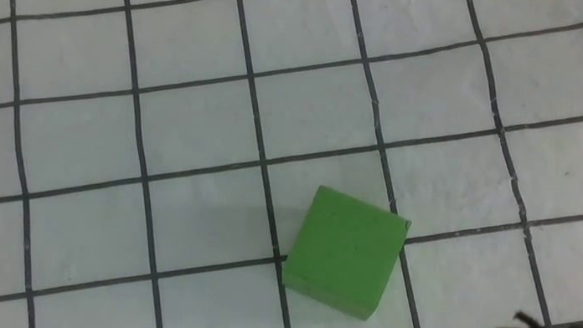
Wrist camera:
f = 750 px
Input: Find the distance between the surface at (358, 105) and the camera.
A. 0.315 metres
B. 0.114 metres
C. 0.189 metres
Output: A.
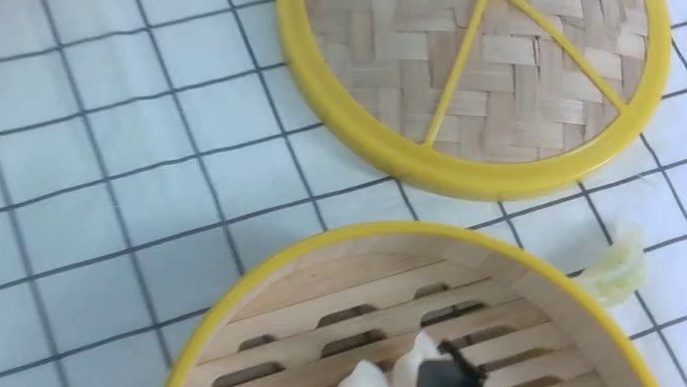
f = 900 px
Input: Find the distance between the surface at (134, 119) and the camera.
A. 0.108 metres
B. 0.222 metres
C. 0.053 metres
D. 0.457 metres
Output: D.
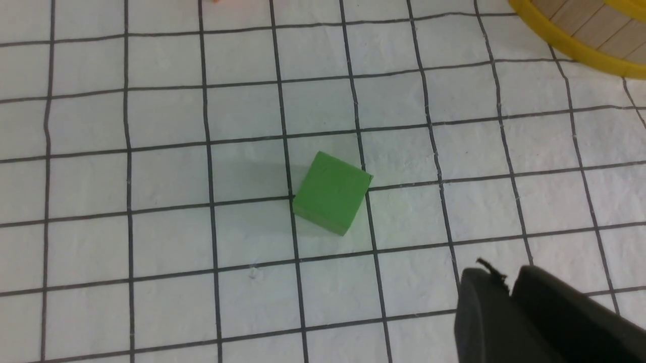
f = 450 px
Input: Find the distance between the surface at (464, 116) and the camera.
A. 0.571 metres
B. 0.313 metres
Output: B.
